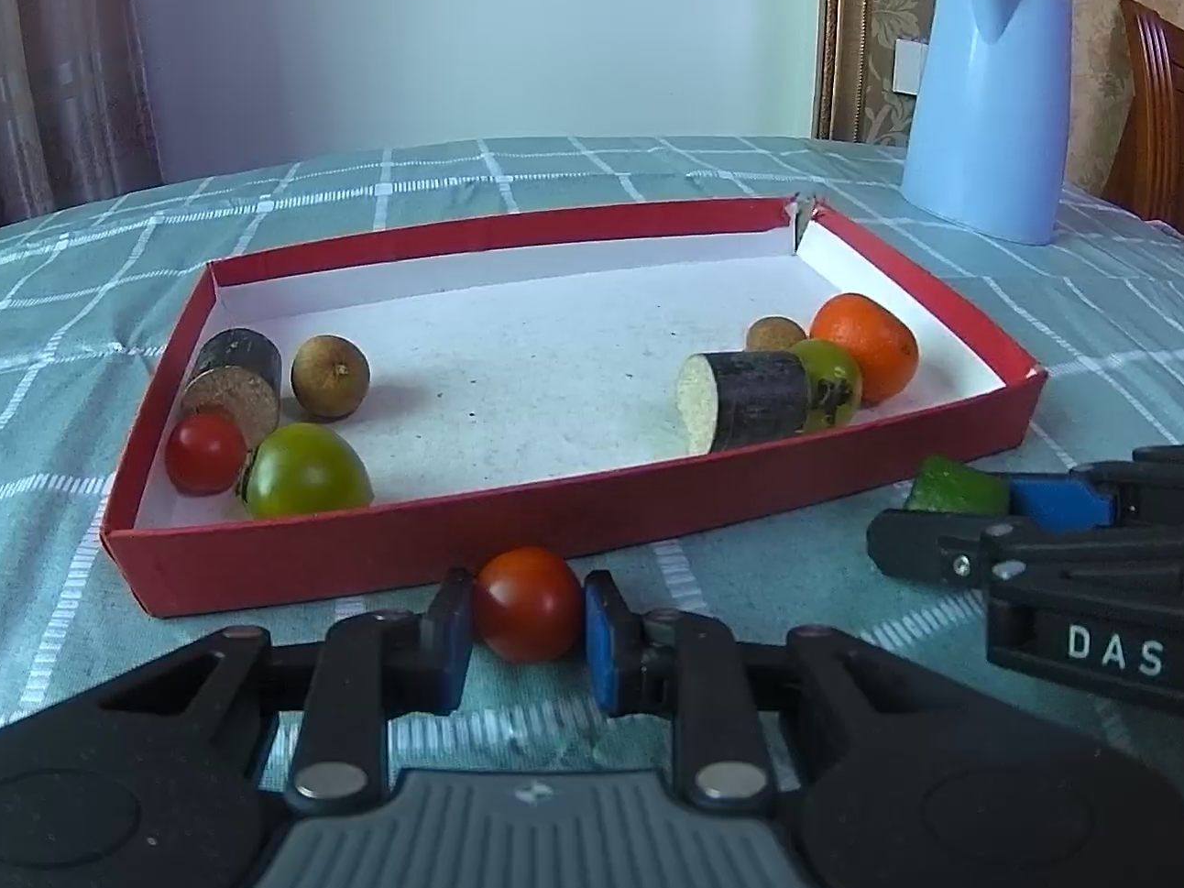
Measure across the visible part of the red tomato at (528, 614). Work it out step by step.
Physical span: about 2.5 cm
Endpoints: (528, 547), (528, 662)
Span in pixels = 662 - 547 = 115 px
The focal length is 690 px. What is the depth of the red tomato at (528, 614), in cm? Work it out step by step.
Depth = focal length * physical span / span in pixels = 690 * 2.5 / 115 = 15.0 cm
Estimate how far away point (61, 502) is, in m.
0.202
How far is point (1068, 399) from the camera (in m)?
0.248
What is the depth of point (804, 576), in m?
0.177
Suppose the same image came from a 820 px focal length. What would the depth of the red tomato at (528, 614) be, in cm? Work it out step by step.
Depth = focal length * physical span / span in pixels = 820 * 2.5 / 115 = 17.8 cm
